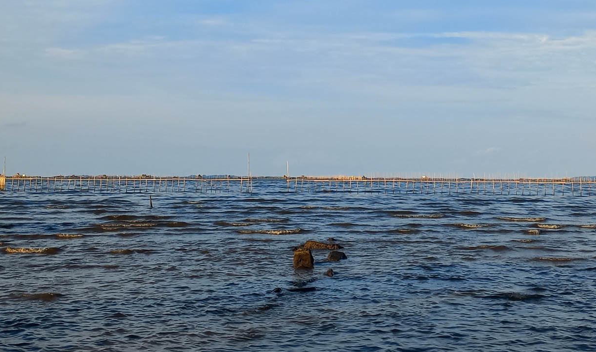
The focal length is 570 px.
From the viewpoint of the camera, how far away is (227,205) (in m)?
63.4

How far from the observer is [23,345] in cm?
1517

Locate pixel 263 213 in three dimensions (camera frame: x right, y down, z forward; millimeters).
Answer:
(-3355, 3594, 54872)

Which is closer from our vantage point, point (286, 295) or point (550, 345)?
point (550, 345)

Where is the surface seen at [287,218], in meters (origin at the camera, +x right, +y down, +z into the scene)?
(-0.91, 3.75, 50.06)

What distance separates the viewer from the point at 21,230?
39990 mm

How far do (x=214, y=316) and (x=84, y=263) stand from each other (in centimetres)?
1210

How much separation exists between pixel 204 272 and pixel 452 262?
1201 centimetres

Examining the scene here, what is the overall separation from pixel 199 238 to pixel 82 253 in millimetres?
7973

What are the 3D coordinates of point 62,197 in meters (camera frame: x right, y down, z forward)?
(-31.19, 2.79, 75.30)

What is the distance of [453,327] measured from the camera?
17062 mm

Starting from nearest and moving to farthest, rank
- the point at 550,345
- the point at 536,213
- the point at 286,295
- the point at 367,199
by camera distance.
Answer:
the point at 550,345 < the point at 286,295 < the point at 536,213 < the point at 367,199

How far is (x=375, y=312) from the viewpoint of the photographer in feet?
60.9

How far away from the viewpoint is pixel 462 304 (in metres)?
19.7

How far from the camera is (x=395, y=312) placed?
1859 centimetres

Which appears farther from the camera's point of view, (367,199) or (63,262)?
(367,199)

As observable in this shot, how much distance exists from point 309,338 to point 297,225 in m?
29.5

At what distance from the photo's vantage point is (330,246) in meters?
31.6

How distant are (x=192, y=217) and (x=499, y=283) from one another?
31973 millimetres

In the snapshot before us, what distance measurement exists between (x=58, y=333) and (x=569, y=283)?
19.1m

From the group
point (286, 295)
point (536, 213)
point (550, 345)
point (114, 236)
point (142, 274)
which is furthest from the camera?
point (536, 213)

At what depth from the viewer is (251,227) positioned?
43.2 metres

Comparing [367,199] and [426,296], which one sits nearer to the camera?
[426,296]
